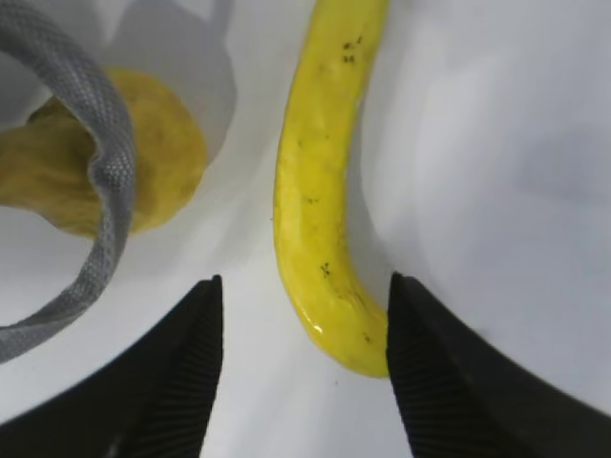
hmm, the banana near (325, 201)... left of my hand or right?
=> right
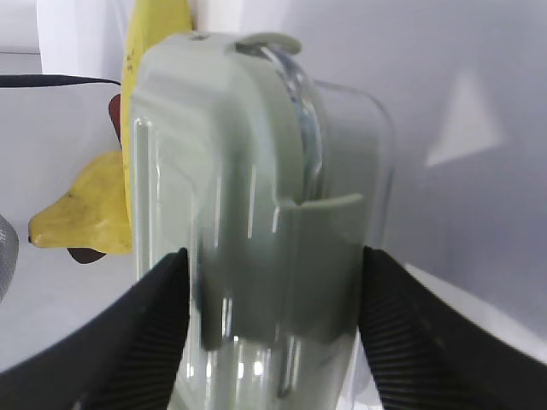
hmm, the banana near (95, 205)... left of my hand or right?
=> left
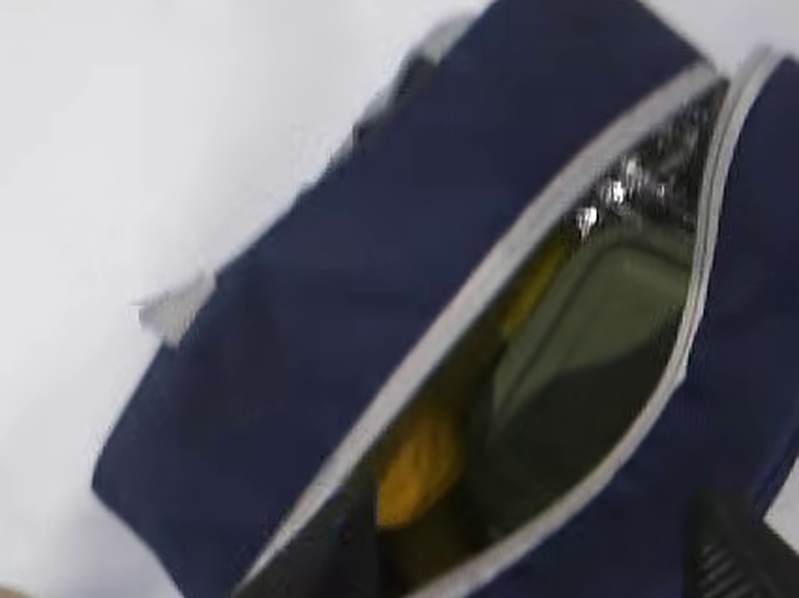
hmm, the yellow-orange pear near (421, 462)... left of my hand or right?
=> left
